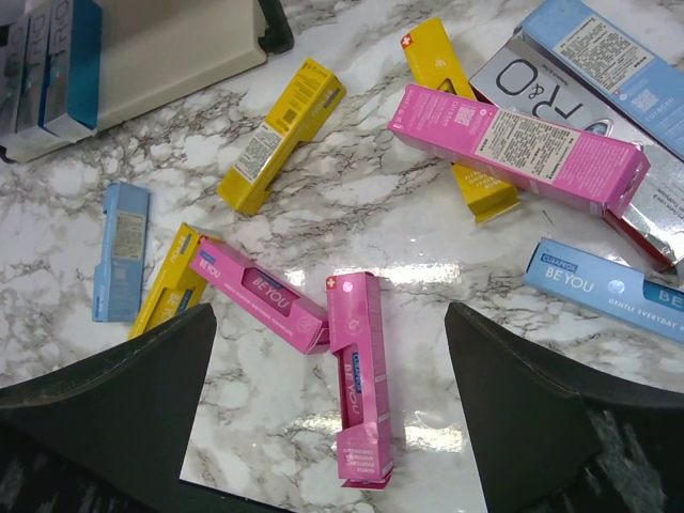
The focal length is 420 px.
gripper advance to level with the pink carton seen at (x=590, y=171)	11.4 centimeters
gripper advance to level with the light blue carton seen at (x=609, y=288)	7.1 centimeters
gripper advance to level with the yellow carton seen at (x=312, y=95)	28.2 centimeters
